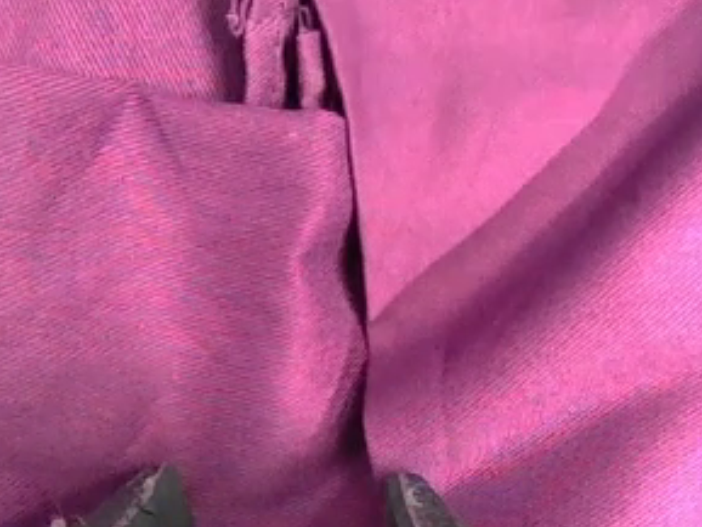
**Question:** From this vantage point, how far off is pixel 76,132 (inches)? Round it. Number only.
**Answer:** 5

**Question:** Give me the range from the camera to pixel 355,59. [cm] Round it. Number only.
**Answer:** 14

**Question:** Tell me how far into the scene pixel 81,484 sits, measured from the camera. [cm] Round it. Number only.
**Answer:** 13

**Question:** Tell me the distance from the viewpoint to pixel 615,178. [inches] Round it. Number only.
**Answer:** 6

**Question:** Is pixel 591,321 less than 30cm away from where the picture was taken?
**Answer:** yep

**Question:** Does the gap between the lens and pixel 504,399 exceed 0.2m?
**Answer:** nope

